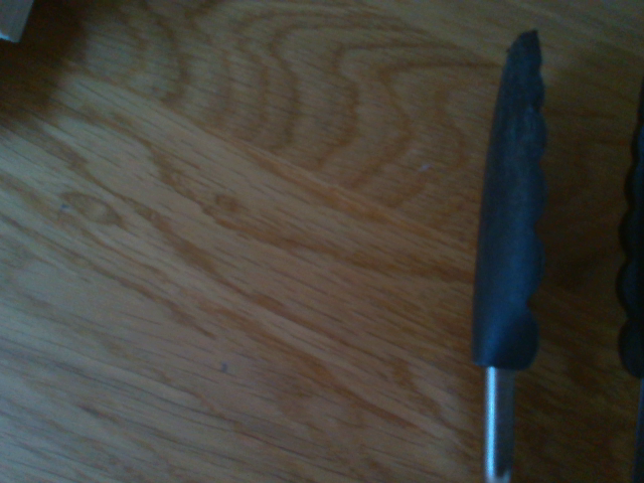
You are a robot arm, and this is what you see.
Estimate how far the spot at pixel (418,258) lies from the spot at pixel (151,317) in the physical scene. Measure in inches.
Approximately 2.8 in.
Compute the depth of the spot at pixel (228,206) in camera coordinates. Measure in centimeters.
Approximately 16.2 cm.
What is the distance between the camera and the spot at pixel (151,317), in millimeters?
Approximately 157 mm.
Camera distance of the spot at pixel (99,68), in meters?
Approximately 0.165 m.
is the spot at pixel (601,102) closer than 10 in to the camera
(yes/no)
Yes.
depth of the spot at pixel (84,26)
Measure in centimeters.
Approximately 16.7 cm.
